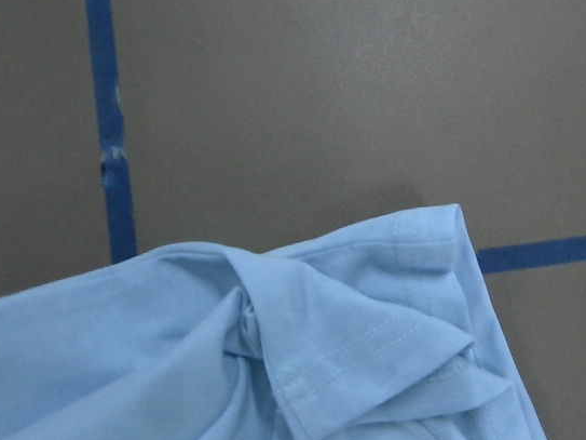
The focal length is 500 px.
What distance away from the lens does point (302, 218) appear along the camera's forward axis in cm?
19.1

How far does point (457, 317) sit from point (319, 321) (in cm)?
5.0

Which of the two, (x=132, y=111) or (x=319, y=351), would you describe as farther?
(x=132, y=111)

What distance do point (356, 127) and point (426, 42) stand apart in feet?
0.154

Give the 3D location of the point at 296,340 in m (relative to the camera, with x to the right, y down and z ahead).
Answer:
(0.001, 0.039, 0.164)

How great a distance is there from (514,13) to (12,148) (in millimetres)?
208

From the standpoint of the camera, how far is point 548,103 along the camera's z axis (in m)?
0.199

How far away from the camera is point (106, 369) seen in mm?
169

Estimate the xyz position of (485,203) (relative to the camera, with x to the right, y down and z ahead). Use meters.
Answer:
(0.075, -0.006, 0.193)

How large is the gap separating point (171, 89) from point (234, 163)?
3.9cm

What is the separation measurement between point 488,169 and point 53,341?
170mm

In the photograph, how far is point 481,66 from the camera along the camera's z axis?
201 mm

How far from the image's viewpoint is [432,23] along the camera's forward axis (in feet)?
0.670

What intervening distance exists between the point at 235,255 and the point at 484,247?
0.313ft

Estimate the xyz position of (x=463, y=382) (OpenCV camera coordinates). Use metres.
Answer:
(0.058, 0.056, 0.169)

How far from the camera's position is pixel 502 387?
17.2cm

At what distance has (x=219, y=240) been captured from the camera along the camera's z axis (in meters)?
0.190

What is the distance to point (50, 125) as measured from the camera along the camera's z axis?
195mm

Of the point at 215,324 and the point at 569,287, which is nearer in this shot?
the point at 215,324

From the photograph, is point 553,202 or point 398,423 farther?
point 553,202

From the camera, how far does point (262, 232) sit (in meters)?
0.190
